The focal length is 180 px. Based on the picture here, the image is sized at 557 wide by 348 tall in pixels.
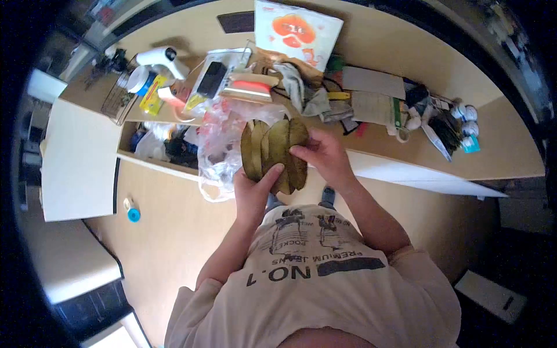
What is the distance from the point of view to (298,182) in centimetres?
33.0

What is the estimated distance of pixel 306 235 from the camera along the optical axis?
33.9 centimetres

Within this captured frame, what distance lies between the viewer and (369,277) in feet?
0.653

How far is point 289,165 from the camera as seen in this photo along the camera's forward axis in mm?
318

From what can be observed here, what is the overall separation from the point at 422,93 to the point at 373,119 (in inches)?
10.44

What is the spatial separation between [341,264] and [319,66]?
45.1 centimetres

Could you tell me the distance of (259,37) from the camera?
401mm

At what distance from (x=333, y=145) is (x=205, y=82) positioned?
0.509 m

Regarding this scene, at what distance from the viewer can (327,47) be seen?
35.3 centimetres

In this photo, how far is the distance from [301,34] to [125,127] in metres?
1.072

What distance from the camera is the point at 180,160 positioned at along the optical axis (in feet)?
2.242

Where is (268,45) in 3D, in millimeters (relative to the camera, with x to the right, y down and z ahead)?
(-58, -352, 422)

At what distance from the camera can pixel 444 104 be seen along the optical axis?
476mm

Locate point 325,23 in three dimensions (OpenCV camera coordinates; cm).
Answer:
(8.2, -32.3, 29.5)

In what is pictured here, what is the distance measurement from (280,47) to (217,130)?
1.014 ft

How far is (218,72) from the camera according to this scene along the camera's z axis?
1.771 feet

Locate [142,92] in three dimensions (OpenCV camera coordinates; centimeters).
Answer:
(-66.3, -34.2, 55.4)
